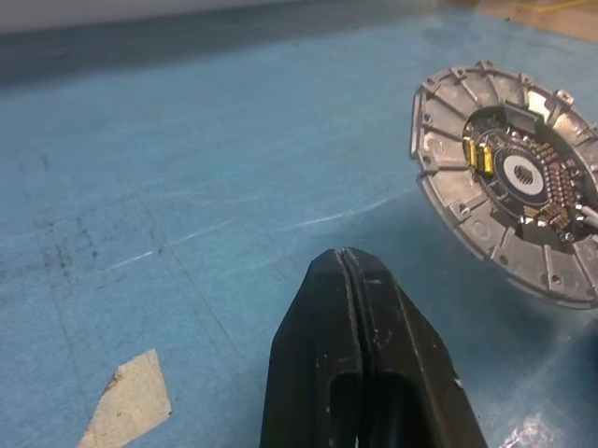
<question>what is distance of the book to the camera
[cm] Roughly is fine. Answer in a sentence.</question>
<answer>There isn't a book in this view.</answer>
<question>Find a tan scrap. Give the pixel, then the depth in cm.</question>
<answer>(126, 406), 11 cm</answer>
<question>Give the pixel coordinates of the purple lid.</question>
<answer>This image doesn't seem to have a purple lid in it.</answer>
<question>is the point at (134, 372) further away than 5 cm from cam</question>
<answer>yes</answer>
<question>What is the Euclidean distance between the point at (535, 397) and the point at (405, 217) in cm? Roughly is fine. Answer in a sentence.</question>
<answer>The actual distance between the point at (535, 397) and the point at (405, 217) is close to 9 cm.</answer>
